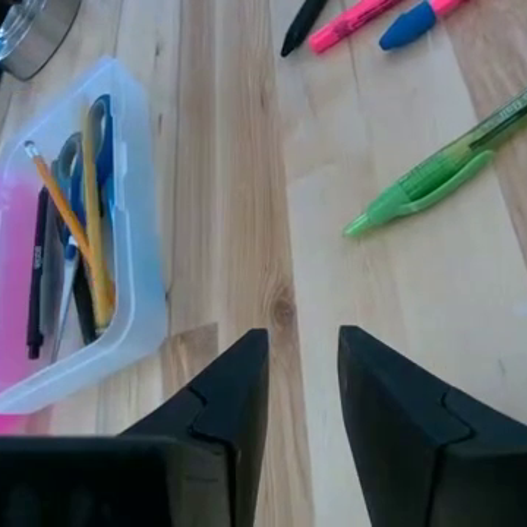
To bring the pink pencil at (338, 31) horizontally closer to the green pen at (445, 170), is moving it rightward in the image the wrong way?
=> no
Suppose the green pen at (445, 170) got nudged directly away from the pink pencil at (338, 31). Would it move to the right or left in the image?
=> right
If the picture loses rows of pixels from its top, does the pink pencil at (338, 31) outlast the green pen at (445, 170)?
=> no
